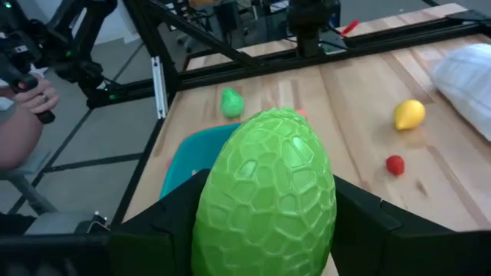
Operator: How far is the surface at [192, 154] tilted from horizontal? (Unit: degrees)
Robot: 83°
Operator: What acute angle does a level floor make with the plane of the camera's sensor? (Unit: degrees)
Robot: 47°
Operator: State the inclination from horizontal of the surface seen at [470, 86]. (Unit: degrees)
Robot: 60°
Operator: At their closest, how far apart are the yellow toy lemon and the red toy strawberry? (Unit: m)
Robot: 0.063 m
